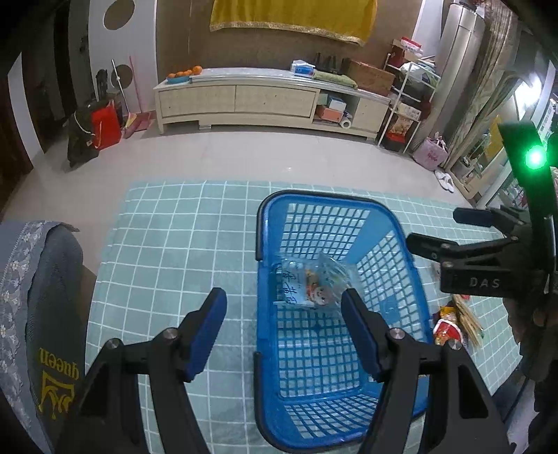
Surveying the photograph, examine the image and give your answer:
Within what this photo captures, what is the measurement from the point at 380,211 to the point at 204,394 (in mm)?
333

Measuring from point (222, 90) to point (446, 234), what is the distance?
1.385m

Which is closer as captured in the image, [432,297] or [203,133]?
[432,297]

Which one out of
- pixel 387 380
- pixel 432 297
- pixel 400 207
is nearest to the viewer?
pixel 387 380

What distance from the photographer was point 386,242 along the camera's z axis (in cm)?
28.6

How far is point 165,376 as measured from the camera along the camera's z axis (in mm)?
51

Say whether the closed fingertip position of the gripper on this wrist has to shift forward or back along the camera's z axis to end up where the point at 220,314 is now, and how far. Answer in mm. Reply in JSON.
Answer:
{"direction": "back", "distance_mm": 28}

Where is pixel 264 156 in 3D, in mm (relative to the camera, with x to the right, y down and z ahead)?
(-99, -457, 1215)

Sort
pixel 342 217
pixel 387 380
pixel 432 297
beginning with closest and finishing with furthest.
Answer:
1. pixel 387 380
2. pixel 342 217
3. pixel 432 297

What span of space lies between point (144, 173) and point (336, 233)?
47.14 inches

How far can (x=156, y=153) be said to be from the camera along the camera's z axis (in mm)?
1138

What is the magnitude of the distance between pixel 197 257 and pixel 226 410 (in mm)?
232

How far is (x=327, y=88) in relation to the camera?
1.173 meters

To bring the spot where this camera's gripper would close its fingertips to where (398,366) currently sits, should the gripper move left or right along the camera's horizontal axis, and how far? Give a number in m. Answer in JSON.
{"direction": "right", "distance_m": 0.041}

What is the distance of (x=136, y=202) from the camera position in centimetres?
36.7

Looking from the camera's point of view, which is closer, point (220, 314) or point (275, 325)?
point (220, 314)

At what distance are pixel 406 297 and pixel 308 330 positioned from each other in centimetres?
14.1

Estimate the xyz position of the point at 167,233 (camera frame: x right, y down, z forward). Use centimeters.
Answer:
(-19.8, 0.0, 33.6)

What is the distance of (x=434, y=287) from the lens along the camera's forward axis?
34.0 centimetres

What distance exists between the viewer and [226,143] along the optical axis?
1.255 m

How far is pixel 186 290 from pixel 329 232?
221mm

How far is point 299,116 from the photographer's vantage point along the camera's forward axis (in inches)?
52.87

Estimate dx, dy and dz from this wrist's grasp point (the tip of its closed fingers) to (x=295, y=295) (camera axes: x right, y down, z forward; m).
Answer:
(0.018, 0.045, 0.136)

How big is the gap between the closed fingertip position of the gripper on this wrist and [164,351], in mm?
81

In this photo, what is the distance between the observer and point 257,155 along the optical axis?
121.1cm

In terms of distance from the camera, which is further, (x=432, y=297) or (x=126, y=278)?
(x=432, y=297)

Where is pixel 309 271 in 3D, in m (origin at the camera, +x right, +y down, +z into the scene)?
(0.038, 0.052, 0.291)
